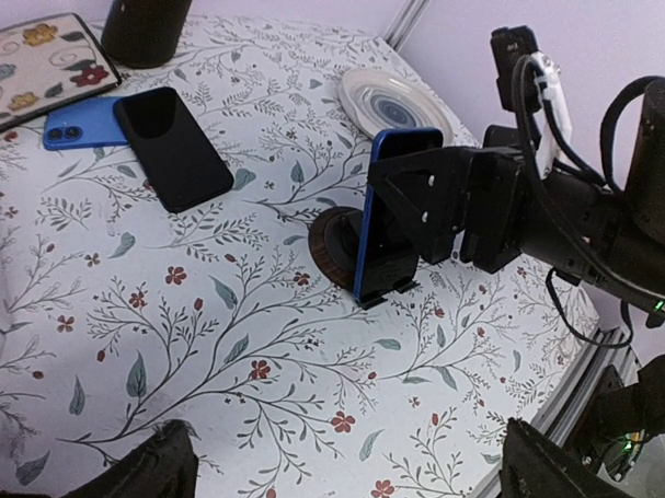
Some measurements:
Which direction and how far sideways to align the fingertips with the blue phone at (83, 125)?
25.4 cm to the left
Which direction and how far sideways to align the fingertips with the black phone at (186, 170)?
14.4 cm to the left
Measured only along the gripper's pointing direction, how far away from the fingertips is the black phone at (186, 170)?
24.7 cm
In the gripper's frame of reference, is the black phone at (186, 170) up or down from the jaws' axis, and how much?
2.6 cm up
Is the blue phone at (83, 125) still farther away than 12 cm along the line the tool tip is pointing? Write 1 for yes and 0 for no.
1
Figure out if the end effector must move up or down in its own image frame to point at the blue phone at (83, 125).
Up
